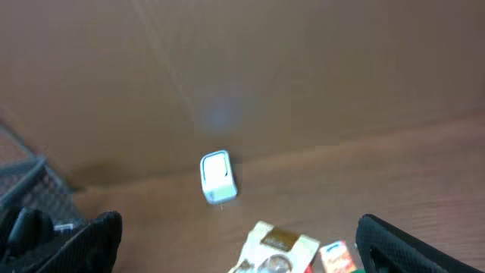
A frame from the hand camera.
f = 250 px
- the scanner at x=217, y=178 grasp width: 10 cm
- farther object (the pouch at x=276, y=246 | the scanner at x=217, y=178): the scanner
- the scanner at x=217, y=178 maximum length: 15 cm
